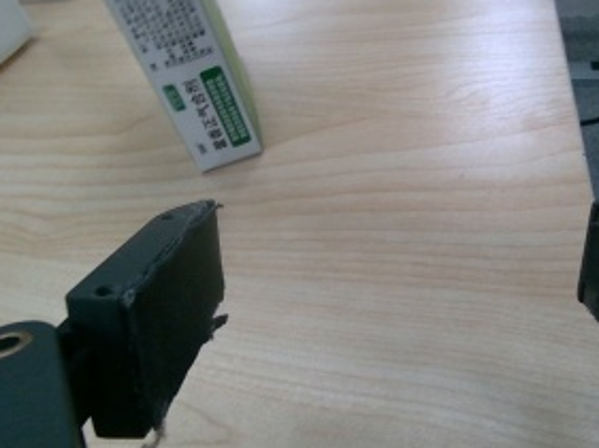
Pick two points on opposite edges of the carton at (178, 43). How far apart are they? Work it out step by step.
Actual span ≈ 3.0 cm
Edge pixels: (141, 63), (220, 21)
Span in pixels = √((220 - 141)² + (63 - 21)²) = 89 px
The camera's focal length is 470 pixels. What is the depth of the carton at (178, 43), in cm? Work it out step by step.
Distance from the camera = focal length · actual span / span in pixels = 470 · 3.0 / 89 = 15.8 cm
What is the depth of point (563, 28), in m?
1.398
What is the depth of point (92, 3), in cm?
34.0
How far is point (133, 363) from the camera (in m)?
0.065
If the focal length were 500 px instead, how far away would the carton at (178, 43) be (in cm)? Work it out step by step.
Distance from the camera = focal length · actual span / span in pixels = 500 · 3.0 / 89 = 16.9 cm
